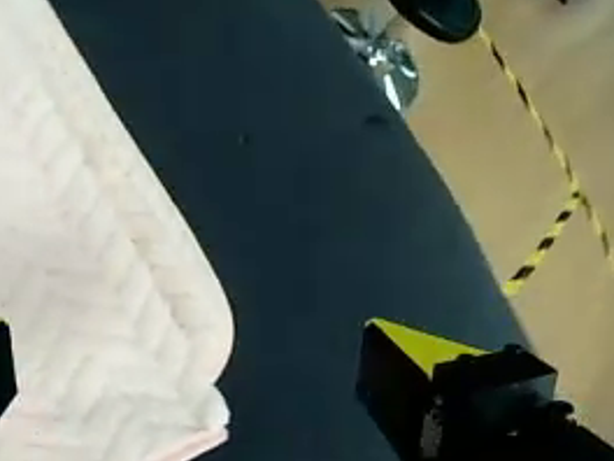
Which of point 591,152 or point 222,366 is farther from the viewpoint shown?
point 591,152

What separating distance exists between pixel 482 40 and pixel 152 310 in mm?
1715

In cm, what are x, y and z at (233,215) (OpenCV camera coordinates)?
(-4.2, -0.9, 27.8)

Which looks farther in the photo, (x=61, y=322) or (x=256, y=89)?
(x=256, y=89)

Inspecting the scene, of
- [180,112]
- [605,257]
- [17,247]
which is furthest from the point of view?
[605,257]

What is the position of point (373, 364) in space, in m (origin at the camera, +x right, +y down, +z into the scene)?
(0.015, 0.029, 0.102)

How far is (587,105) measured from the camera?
182.5 cm

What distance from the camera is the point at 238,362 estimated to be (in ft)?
0.844

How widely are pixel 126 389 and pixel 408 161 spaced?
237 mm

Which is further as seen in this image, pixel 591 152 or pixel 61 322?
pixel 591 152

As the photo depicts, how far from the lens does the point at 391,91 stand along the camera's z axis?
1.276 metres

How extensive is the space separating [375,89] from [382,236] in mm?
111

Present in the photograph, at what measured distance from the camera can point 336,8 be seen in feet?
4.428

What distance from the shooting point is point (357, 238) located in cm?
30.9

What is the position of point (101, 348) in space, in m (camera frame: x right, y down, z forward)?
(-0.100, 0.061, 0.225)

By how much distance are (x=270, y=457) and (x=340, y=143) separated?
0.200 m

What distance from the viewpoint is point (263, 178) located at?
29.3cm

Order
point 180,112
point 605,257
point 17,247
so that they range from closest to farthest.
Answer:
point 17,247 → point 180,112 → point 605,257

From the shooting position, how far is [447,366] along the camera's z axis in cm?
8.0

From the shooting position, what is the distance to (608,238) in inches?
64.20

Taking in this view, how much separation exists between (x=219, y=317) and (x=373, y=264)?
0.105m

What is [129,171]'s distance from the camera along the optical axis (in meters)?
0.256

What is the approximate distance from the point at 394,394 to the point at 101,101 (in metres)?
0.241
